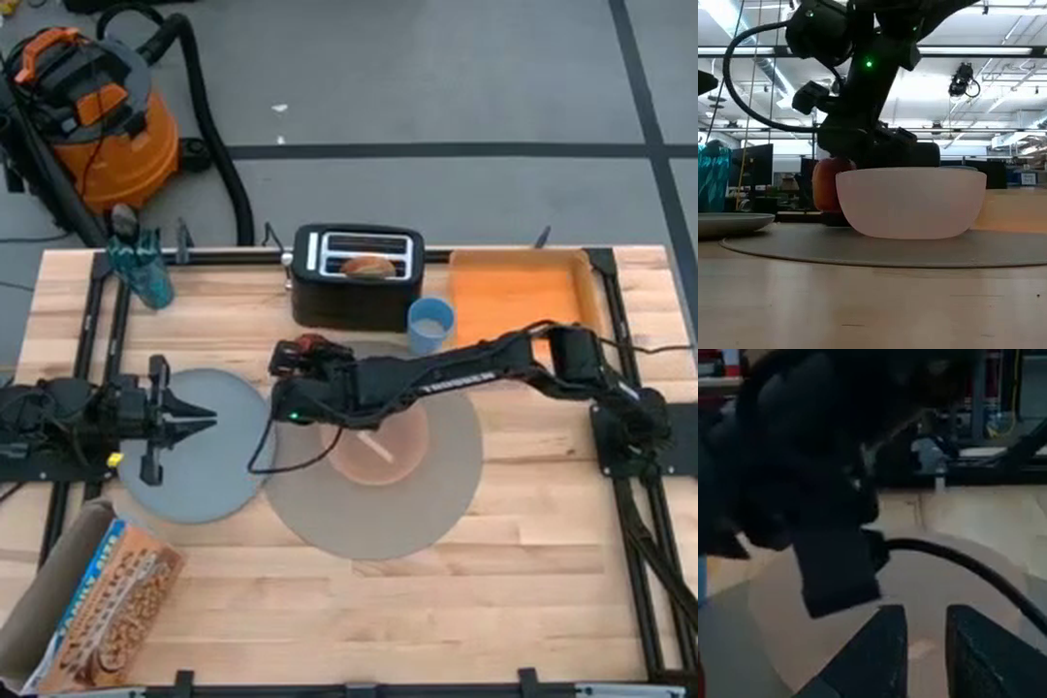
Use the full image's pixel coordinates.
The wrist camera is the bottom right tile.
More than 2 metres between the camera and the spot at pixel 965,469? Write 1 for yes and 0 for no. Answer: 0
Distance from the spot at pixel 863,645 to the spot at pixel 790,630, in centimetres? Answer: 29.9 centimetres
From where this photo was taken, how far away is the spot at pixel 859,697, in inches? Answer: 2.7 inches
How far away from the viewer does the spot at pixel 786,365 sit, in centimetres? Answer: 24.6 centimetres
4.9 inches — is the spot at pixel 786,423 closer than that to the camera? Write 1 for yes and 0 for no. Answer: 0
